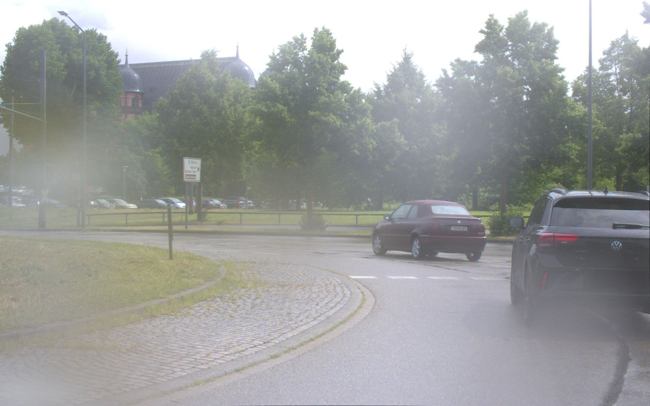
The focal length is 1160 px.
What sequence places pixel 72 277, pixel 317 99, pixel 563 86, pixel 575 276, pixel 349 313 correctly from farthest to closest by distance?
pixel 317 99, pixel 563 86, pixel 72 277, pixel 349 313, pixel 575 276

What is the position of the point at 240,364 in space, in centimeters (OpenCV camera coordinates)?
(-67, 134, 945)

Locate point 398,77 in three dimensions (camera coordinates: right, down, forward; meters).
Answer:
(3.93, -6.25, 60.21)

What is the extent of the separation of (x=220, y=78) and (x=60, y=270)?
48.0m

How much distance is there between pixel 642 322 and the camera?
12086 mm

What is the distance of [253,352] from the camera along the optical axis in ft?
32.5

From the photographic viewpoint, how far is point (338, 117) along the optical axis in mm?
50948

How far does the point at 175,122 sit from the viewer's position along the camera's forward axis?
6706 centimetres

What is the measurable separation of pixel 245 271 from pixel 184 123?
47.6 metres

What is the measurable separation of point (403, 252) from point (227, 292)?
1459 centimetres

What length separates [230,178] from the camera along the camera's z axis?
220ft

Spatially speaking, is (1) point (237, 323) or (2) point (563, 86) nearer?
(1) point (237, 323)

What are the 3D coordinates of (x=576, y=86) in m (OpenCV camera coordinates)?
(9.81, -4.34, 44.94)

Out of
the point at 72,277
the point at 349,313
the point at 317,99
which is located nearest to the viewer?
the point at 349,313

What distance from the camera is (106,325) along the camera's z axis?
11.1 meters

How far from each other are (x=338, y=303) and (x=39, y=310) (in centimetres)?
430

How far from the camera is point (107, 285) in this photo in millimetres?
14439

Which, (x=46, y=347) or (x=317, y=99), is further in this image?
(x=317, y=99)

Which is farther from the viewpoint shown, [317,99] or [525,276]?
[317,99]

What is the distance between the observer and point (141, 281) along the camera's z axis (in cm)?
1509

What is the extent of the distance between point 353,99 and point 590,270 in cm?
4009

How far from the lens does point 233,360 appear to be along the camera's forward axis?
948 centimetres

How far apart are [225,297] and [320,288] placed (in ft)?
7.95
